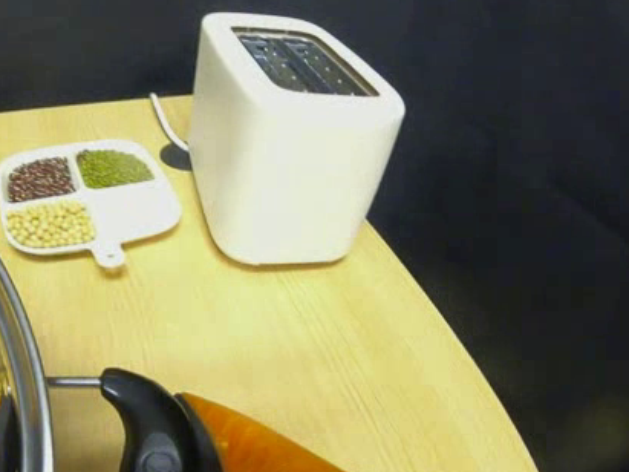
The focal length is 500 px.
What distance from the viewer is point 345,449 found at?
0.951 ft

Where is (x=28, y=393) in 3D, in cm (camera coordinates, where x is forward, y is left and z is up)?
(9.7, 6.4, -4.5)

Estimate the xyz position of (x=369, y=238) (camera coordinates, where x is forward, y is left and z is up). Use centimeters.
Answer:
(46.7, -5.3, -0.3)

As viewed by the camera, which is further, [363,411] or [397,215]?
[397,215]

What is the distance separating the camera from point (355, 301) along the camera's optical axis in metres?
0.40

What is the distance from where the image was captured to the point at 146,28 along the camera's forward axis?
586 millimetres

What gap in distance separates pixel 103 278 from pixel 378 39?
0.68 metres

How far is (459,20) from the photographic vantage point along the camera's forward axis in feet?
2.29

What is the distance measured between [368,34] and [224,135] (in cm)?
54.4

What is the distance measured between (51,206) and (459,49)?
2.155ft

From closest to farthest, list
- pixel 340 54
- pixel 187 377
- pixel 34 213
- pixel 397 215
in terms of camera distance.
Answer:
pixel 187 377, pixel 34 213, pixel 340 54, pixel 397 215

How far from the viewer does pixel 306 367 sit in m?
0.33

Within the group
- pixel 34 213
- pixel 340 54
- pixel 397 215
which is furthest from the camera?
pixel 397 215

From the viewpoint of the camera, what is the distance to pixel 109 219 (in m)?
0.38

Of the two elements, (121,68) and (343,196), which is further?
(121,68)

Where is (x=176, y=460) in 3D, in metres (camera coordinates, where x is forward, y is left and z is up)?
(0.104, 0.027, -0.061)

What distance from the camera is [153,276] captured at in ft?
1.18

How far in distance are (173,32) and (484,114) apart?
49.6 cm

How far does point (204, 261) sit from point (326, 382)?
0.15m

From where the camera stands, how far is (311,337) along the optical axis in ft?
1.17

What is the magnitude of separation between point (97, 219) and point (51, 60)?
1.123 feet

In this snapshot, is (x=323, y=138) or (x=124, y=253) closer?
(x=323, y=138)

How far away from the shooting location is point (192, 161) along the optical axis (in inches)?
18.33
